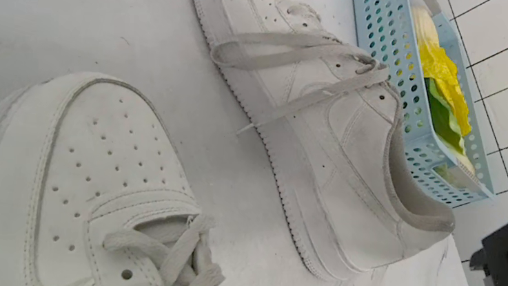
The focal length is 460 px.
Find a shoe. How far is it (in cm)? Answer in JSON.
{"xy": [317, 97], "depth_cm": 32.5}
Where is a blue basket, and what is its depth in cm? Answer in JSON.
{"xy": [386, 27], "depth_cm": 56.5}
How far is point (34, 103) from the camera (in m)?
0.198
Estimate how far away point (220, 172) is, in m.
0.331
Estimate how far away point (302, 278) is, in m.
0.373
